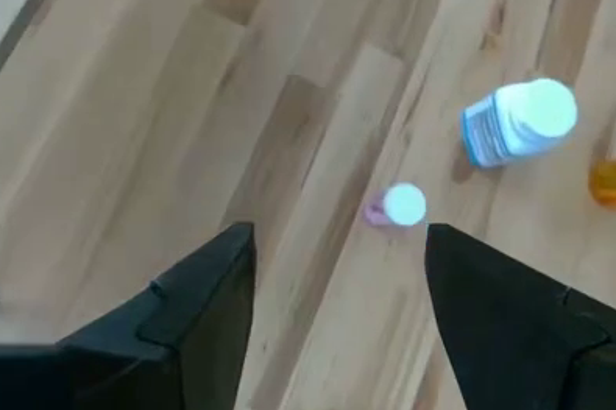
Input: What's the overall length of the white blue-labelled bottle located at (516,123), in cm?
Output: Probably 8.4 centimetres.
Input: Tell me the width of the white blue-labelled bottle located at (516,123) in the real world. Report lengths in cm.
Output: Looks like 4.9 centimetres.
